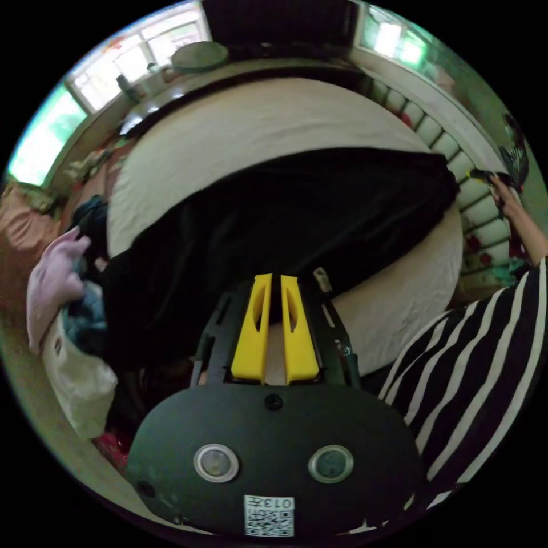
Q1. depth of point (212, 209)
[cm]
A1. Around 29.0 cm.

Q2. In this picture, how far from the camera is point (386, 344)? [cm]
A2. Around 25.5 cm.

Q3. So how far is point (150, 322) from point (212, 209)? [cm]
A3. Around 25.2 cm.

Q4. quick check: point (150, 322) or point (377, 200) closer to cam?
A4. Point (150, 322).

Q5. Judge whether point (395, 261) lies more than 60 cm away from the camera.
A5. No.

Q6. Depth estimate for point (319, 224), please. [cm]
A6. Around 28.9 cm.

